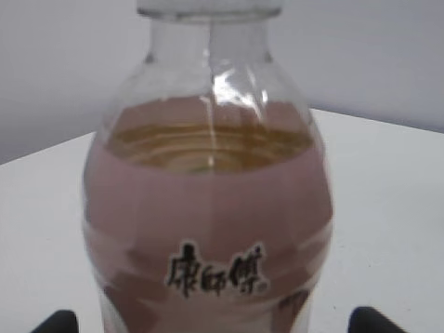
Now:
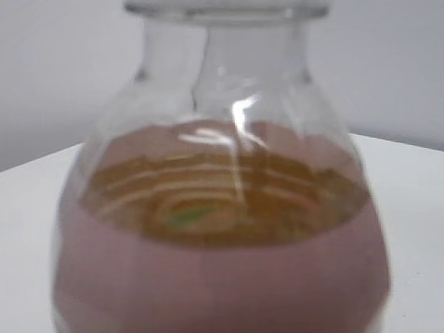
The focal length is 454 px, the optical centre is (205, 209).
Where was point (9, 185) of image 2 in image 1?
[38, 166]
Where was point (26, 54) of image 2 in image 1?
[53, 44]
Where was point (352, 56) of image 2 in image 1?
[364, 43]
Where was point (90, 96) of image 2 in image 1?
[112, 84]
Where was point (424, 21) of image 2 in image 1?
[434, 9]
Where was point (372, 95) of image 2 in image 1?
[383, 82]
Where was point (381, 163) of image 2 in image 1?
[389, 147]
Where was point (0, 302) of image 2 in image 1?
[32, 266]
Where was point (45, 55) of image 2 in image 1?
[71, 45]
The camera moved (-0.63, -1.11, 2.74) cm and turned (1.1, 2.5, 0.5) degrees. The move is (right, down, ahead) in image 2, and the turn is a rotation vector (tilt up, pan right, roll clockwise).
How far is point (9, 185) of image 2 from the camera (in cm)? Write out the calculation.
Match in image 1: (38, 166)
Lens distortion: small
Without the rotation = (38, 166) rotated by (-1.1, -2.5, -0.5) degrees = (15, 176)
Shift in y = 176 - 185 = -9 px, too small to triangulate
Depth by eye ≈ 41.1 cm
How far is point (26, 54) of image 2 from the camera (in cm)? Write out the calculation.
Match in image 1: (53, 44)
Lens distortion: small
Without the rotation = (53, 44) rotated by (-1.1, -2.5, -0.5) degrees = (30, 53)
Shift in x = 30 - 26 = 4 px, too small to triangulate
Depth by eye ≈ 48.6 cm
